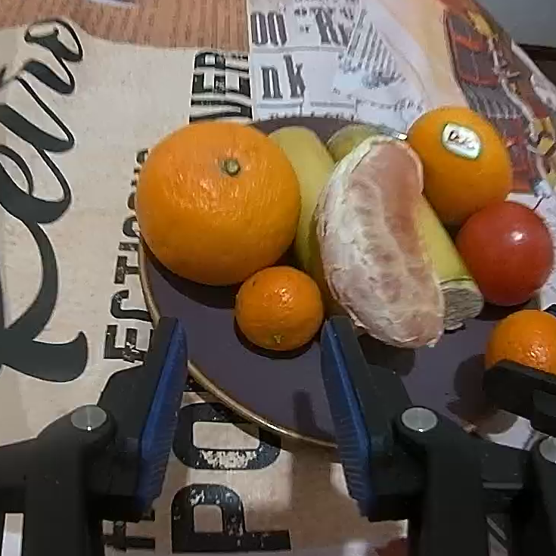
**To swap the places of the small mandarin at [278, 307] and the peeled pomelo wedge, which way in the image must the small mandarin at [278, 307] move, left or right?
A: right
B: left**
A

**Listing them left to right as the camera sees them, which should I name first, the banana or the small mandarin at [278, 307]?
A: the banana
B: the small mandarin**
B

**If you ran np.fliplr on the photo, which side would the peeled pomelo wedge appear on, right or left?
A: right
B: left**
B

